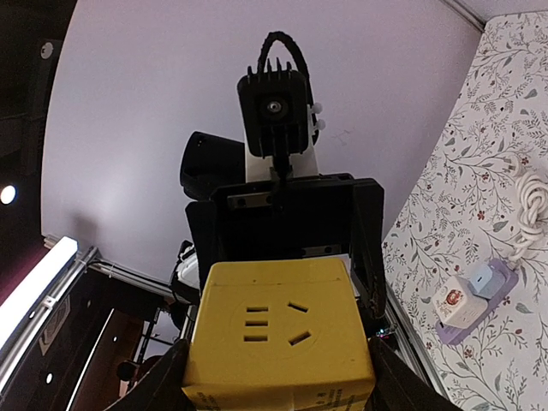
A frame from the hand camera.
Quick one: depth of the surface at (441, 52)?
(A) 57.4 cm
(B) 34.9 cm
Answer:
(A) 57.4 cm
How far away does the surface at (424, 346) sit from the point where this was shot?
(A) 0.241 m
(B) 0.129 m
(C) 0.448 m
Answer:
(C) 0.448 m
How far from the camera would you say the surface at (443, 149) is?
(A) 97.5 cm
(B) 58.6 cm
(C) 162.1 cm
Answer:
(B) 58.6 cm
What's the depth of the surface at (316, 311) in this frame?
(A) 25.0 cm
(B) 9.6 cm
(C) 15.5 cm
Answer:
(B) 9.6 cm
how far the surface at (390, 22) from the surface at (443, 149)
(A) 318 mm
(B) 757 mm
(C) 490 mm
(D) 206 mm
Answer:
(A) 318 mm
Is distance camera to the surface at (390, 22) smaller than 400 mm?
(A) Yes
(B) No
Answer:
(B) No
